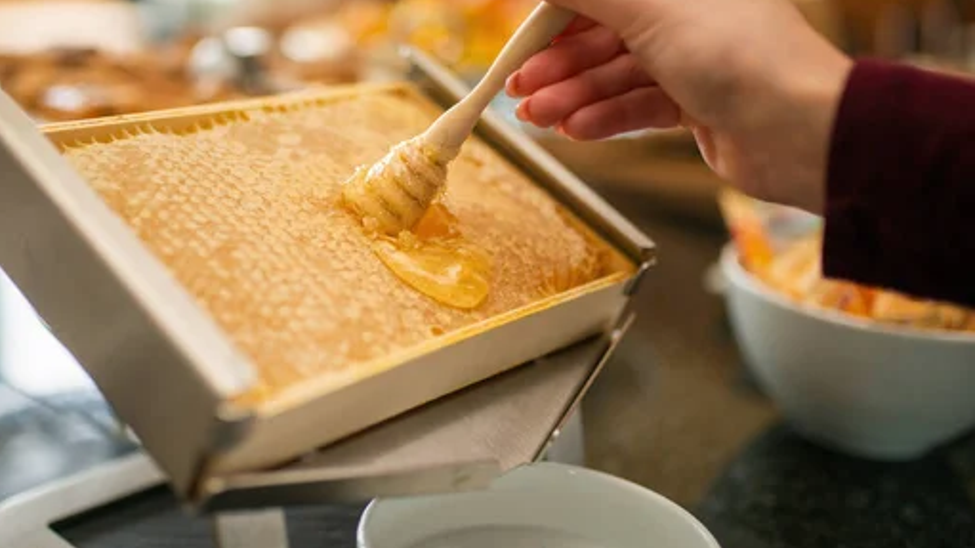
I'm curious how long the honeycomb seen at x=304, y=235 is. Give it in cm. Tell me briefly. Best guess, 19.6 cm.
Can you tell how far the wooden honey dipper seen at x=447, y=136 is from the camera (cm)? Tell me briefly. Roughly 58.6 cm.
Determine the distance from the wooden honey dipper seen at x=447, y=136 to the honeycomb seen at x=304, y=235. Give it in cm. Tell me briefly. I'd say 7.1 cm.
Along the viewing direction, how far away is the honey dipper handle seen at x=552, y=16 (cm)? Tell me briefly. 59.4 cm or so.
